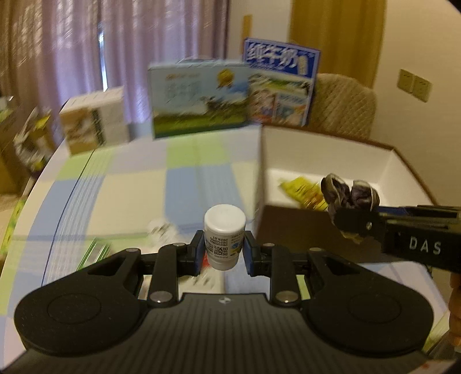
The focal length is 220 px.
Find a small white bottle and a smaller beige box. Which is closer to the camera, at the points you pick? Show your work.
Small white bottle: pixel (224, 235), depth: about 12.5 cm
Smaller beige box: pixel (95, 121), depth: about 46.3 cm
Comparison: 12.5 < 46.3
Answer: small white bottle
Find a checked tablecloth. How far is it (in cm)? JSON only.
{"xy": [143, 184], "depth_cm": 42.4}
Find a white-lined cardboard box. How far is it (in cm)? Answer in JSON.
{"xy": [331, 155], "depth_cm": 44.1}
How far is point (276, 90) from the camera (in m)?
0.596
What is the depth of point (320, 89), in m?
0.666
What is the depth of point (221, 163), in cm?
49.5
